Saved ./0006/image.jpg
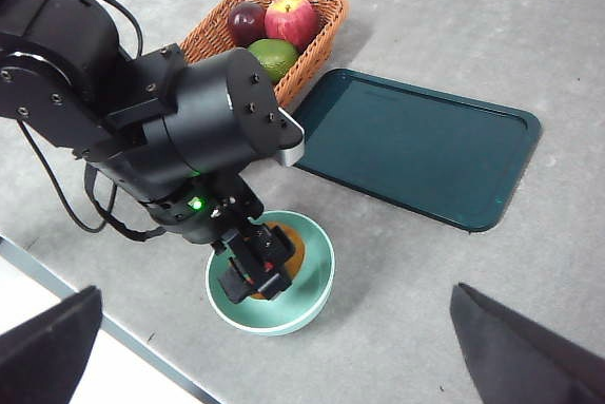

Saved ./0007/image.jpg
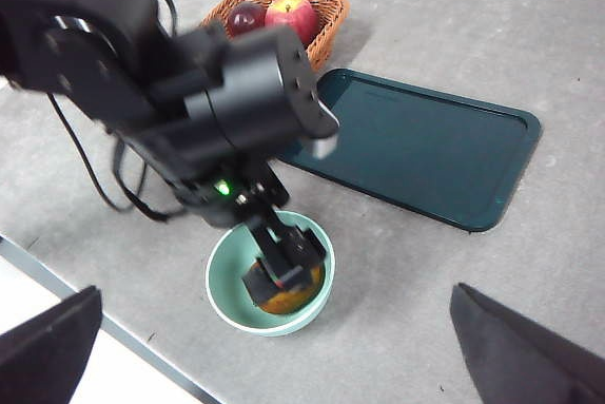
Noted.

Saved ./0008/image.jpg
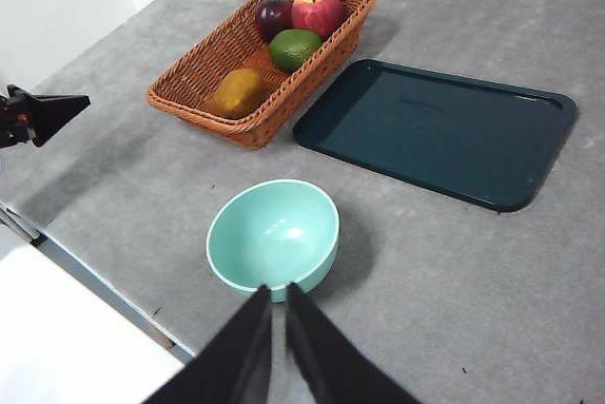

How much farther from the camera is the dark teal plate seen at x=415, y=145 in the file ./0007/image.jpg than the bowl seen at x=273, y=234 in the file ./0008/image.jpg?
0.073 m
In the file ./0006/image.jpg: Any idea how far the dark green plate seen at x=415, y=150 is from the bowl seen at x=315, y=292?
0.206 m
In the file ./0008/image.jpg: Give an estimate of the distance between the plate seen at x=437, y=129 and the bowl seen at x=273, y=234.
0.213 m
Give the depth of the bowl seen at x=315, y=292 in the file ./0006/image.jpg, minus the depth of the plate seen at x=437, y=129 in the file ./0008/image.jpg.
-0.078 m
